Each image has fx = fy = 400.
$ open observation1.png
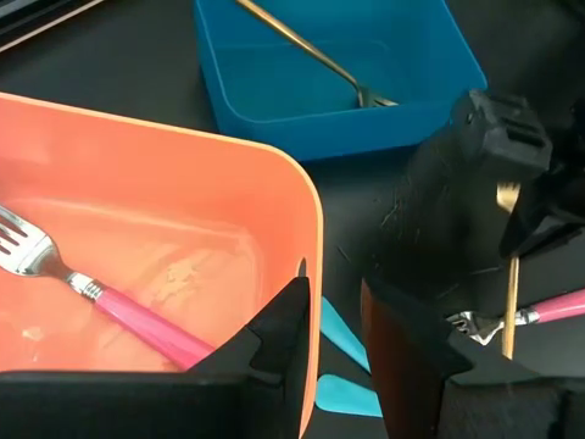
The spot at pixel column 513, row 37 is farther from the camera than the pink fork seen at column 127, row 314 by 191 mm.
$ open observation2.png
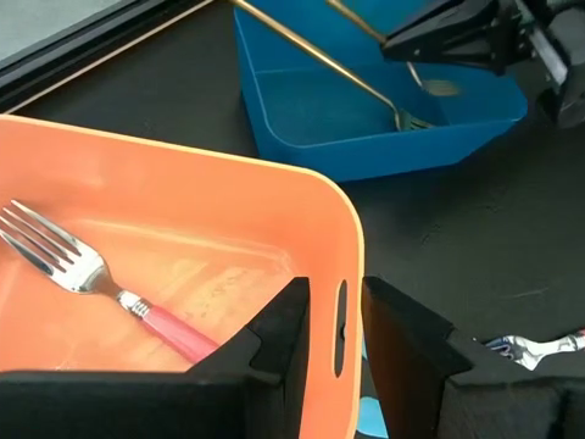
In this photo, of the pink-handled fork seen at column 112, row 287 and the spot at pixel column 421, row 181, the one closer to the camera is the pink-handled fork seen at column 112, row 287.
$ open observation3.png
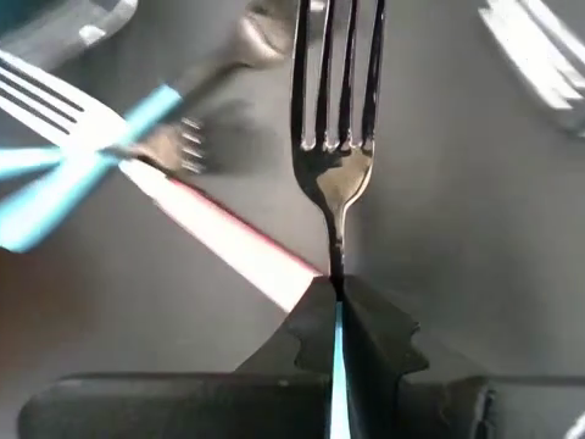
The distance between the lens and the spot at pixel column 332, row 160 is 108 mm.
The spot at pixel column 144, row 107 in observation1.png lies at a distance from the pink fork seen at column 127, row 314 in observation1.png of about 144 mm.
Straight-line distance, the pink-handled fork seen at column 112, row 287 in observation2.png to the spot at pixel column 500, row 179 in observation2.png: 299 mm.
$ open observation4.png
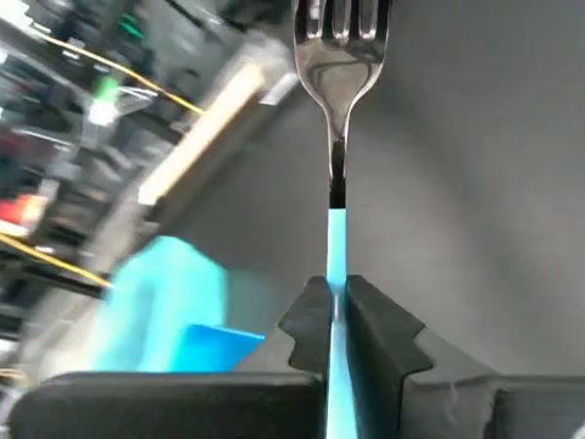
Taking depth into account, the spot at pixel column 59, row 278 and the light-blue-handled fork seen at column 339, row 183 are 2906 mm apart.
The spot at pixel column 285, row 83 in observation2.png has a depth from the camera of 324 mm.
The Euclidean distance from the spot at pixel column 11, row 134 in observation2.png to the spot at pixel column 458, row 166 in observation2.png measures 298 mm.
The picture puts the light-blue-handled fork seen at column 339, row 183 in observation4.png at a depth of 109 mm.
